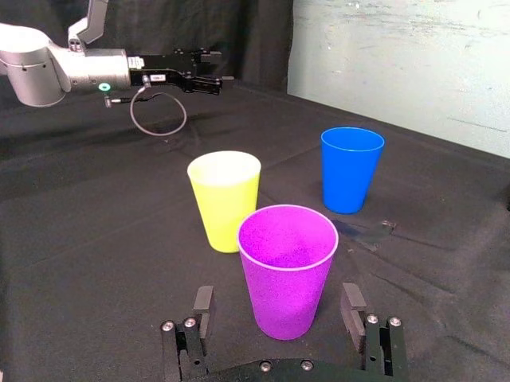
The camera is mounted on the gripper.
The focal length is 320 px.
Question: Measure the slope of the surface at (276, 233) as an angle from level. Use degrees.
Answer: 83

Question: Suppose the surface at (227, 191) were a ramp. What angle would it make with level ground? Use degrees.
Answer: 82

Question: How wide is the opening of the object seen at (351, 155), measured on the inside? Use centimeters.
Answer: 6.1

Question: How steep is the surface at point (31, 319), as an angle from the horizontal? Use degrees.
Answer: 0

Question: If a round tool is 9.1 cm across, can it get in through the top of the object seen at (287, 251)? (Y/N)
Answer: N

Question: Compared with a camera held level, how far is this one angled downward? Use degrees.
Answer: 32

